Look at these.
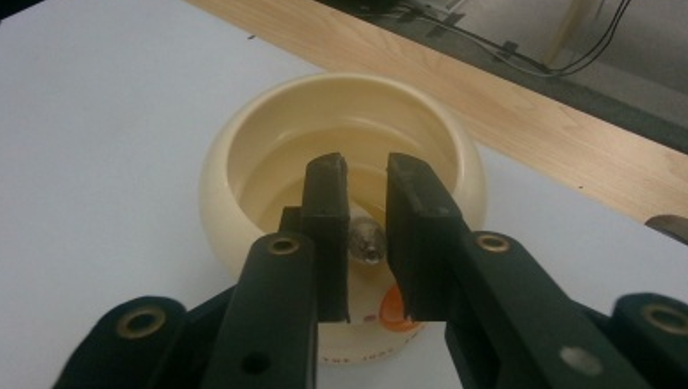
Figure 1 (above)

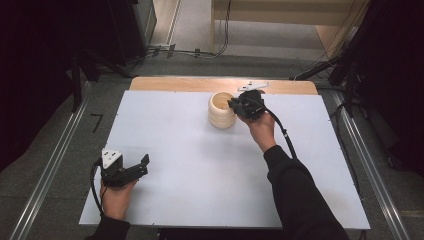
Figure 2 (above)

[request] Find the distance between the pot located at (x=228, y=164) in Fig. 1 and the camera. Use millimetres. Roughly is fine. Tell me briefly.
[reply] Somewhere near 132mm.
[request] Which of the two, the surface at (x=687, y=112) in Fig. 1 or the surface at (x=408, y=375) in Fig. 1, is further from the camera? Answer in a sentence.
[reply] The surface at (x=687, y=112) in Fig. 1 is more distant.
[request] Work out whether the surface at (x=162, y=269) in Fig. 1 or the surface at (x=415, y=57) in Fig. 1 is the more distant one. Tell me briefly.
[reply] Farther: the surface at (x=415, y=57) in Fig. 1
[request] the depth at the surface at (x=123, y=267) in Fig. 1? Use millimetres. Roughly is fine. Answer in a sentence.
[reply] It's roughly 209mm from the lens.
